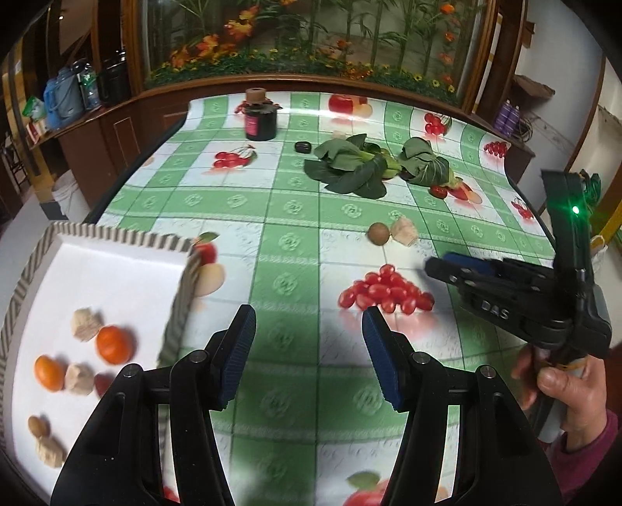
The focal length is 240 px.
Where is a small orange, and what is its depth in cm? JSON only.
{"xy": [113, 343], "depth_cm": 12.7}
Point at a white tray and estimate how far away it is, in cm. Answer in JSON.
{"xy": [137, 278], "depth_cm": 18.8}
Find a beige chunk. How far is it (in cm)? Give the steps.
Pixel: (404, 232)
Edges: (394, 222), (415, 242)
Span in pixels = sqrt((415 - 394)^2 + (242 - 222)^2) = 29 px
True span ≈ 3.1 cm
Distance from the camera = focal length * true span / span in pixels = 240 * 3.1 / 29 = 25.7 cm
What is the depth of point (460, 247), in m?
0.262
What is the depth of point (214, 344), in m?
0.086
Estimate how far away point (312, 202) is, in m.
0.281
